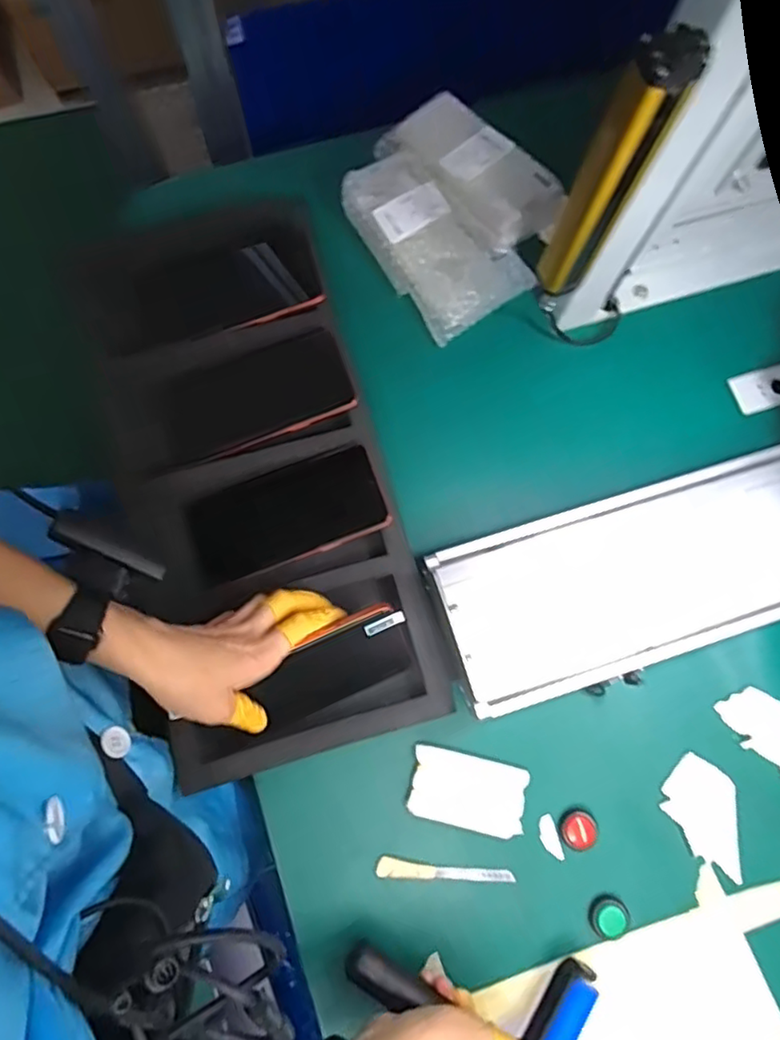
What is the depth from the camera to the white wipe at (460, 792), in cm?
52.6
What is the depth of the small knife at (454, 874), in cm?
51.7
